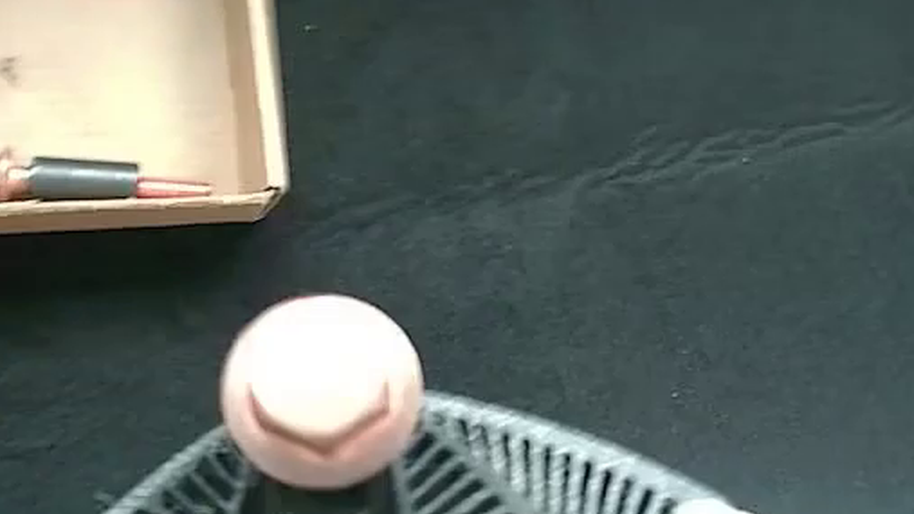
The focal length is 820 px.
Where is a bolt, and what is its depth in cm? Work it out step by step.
Location: (323, 390)
Endpoints: (322, 294), (322, 489)
Apparent span = 489 - 294 = 195 px
True span: about 2.3 cm
Depth = focal length * true span / apparent span = 820 * 2.3 / 195 = 9.7 cm
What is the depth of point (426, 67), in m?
0.30
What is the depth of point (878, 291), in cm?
35.5
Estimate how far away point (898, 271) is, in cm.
35.9
